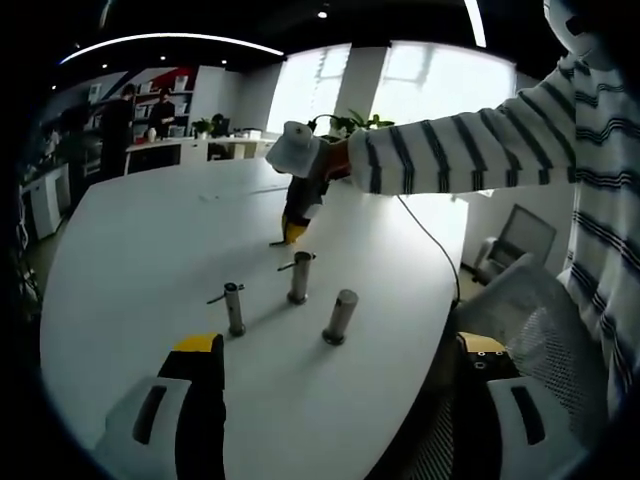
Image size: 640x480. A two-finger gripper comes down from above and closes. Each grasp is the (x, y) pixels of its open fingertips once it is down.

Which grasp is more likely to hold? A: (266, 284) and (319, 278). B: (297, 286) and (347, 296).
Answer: A

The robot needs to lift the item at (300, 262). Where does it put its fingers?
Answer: [[274, 273], [322, 283]]

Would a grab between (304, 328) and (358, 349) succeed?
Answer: No

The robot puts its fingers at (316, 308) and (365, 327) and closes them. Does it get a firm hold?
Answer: Yes

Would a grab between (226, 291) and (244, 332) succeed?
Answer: Yes

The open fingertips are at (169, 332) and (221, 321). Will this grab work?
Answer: No

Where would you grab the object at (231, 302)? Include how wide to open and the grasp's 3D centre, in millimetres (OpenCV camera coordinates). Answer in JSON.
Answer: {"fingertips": [[200, 315], [264, 303]], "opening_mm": 66, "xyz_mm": [-96, 62, 178]}

